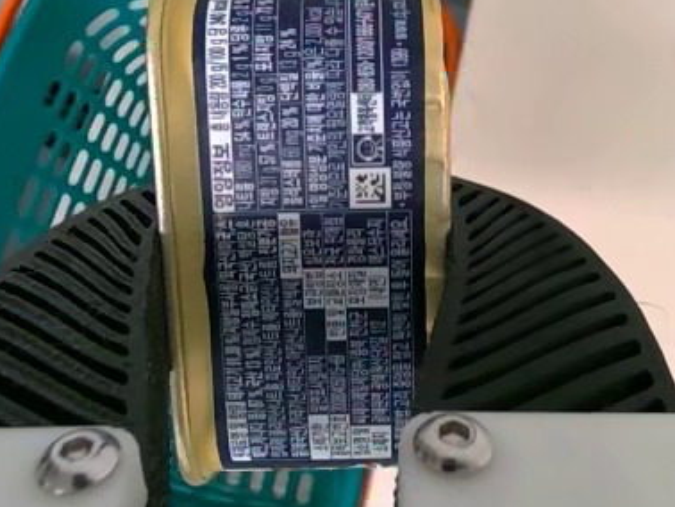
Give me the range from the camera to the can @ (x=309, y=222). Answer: Around 11.4 cm.
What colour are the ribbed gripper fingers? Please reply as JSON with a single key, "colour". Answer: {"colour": "black"}
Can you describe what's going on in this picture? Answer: A gripper with two black ribbed fingers is holding a gold tin with a dark blue label covered in small print, seen from its side. Behind it are a teal basket with slotted holes and a pale, plain surface.
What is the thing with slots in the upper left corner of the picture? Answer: It's a plastic basket.
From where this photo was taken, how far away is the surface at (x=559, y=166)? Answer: Around 34.5 cm.
